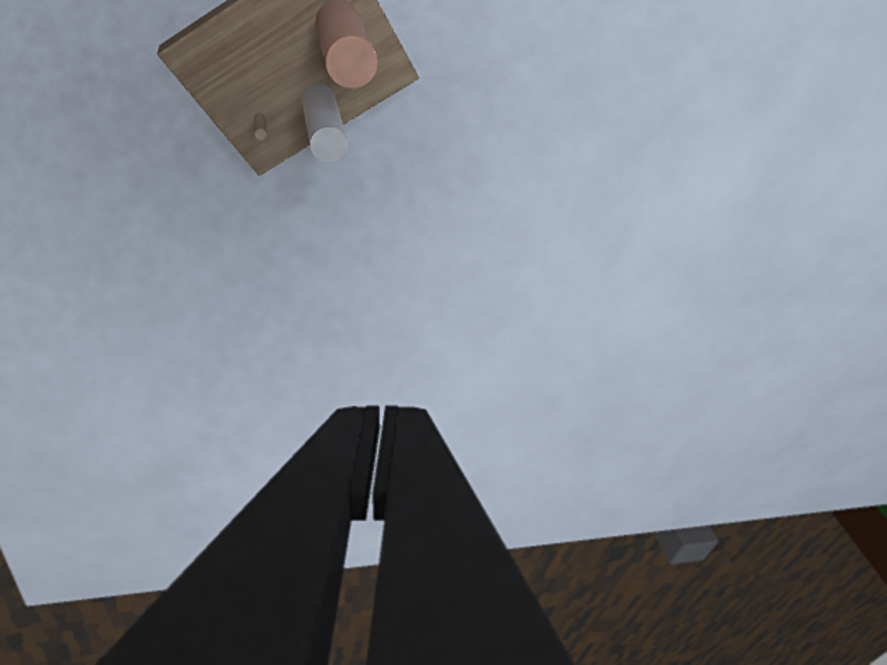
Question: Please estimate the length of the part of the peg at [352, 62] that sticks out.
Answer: Around 3.9 cm

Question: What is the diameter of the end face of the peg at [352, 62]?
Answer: Around 1.7 cm

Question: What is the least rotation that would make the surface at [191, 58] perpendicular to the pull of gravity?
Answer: Around 0°

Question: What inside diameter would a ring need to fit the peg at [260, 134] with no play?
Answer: Around 0.4 cm

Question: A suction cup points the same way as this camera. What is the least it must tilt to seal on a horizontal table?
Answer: Around 44°

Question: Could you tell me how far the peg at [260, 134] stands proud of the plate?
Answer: Around 1.4 cm

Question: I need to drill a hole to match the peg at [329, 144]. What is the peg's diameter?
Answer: Around 1.3 cm

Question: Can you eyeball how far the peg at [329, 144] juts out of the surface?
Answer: Around 3.9 cm

